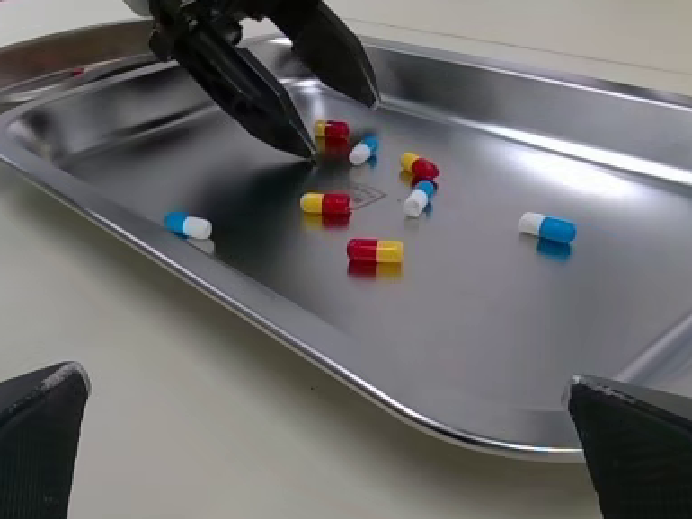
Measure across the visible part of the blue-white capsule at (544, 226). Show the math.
True size ~ 1.9 cm
Opposite edges: (519, 222), (575, 233)
Size in pixels = sqrt((575 - 519)**2 + (233 - 222)**2) = 57 px
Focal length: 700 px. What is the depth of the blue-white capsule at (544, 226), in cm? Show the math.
Distance from the camera = focal length * true size / size in pixels = 700 * 1.9 / 57 = 23.3 cm
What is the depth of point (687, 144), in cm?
25.7
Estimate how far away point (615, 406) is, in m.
0.09
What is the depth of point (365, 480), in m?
0.16
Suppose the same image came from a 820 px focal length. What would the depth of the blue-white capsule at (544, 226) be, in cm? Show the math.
Distance from the camera = focal length * true size / size in pixels = 820 * 1.9 / 57 = 27.3 cm
